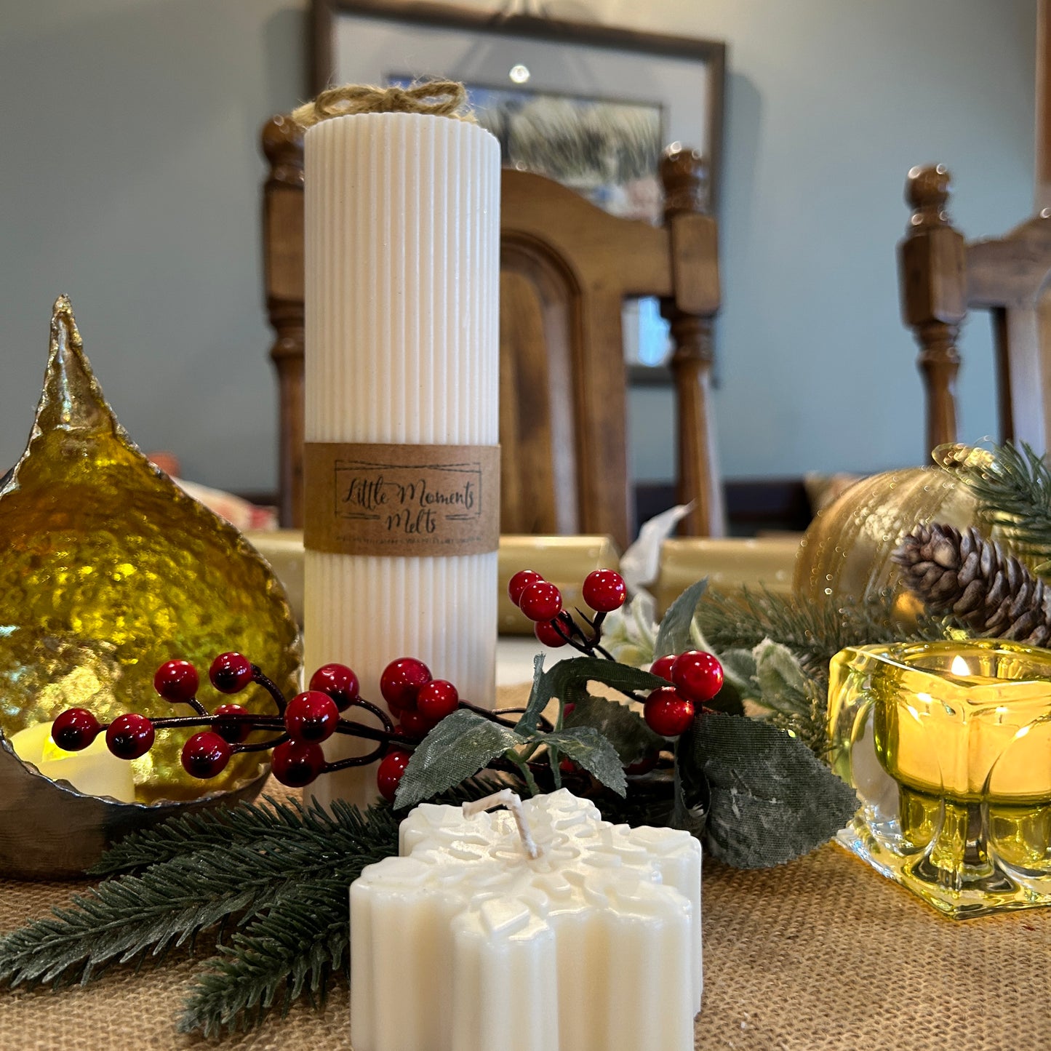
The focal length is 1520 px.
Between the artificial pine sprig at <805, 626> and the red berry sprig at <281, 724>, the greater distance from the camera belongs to the artificial pine sprig.
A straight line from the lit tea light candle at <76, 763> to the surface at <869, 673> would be 0.212 m long.
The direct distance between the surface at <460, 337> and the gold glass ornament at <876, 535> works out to 0.159 m.
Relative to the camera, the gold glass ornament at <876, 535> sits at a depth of 0.500 m.
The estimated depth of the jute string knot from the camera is 0.438 m.
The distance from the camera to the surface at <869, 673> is 0.396 m.
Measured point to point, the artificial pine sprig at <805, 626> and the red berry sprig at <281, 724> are 0.177 m apart.
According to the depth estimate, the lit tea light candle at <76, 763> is 0.408 m from the camera.
